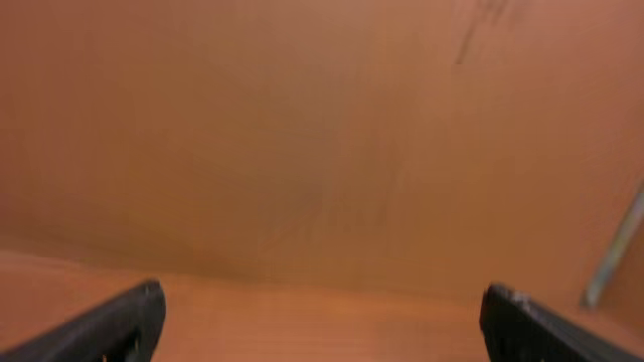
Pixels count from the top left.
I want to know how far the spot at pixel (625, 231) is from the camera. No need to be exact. 69 cm
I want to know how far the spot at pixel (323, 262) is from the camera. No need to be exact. 60 cm
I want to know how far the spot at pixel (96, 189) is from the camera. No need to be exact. 50 cm
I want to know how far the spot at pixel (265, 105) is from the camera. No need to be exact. 49 cm
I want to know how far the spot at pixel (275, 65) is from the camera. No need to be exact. 48 cm
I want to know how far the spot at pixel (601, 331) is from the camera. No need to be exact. 66 cm
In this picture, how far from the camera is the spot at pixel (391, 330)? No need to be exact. 54 cm
